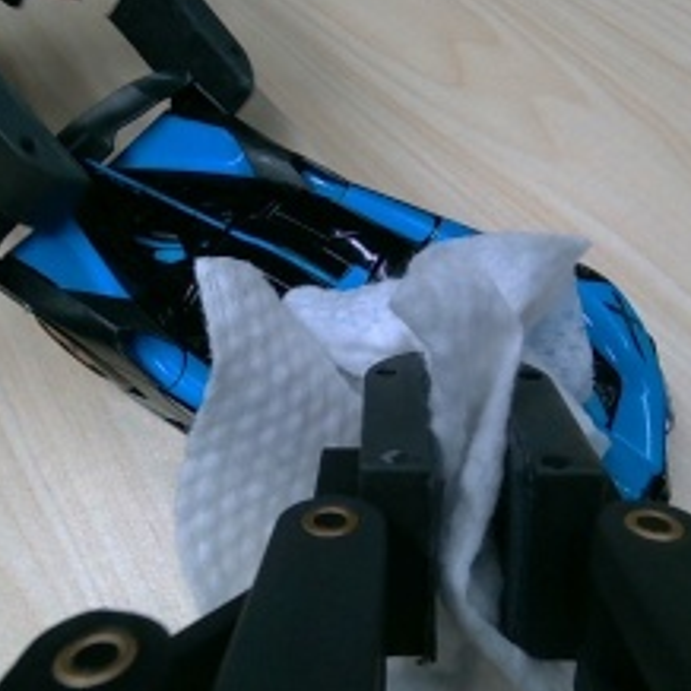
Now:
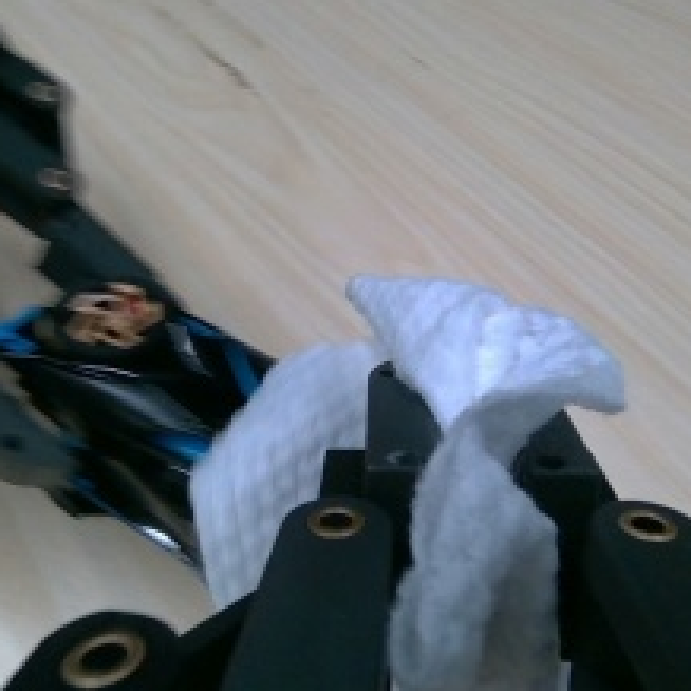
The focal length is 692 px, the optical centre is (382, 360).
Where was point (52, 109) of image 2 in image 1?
moved
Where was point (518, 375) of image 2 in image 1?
moved
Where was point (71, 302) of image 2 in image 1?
moved
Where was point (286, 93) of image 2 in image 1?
out of view
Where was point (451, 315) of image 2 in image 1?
moved
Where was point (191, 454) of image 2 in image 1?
moved
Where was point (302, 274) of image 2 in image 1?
[354, 65]
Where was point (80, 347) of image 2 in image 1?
moved
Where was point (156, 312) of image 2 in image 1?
moved
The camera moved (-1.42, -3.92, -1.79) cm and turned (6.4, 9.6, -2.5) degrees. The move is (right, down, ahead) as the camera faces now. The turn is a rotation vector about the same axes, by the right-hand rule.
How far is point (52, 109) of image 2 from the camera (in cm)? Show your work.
Same point in image 1: it moved, so can't triangulate
Depth: about 15.5 cm
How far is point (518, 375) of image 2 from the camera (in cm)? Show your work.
Same point in image 1: it moved, so can't triangulate
Depth: about 8.3 cm
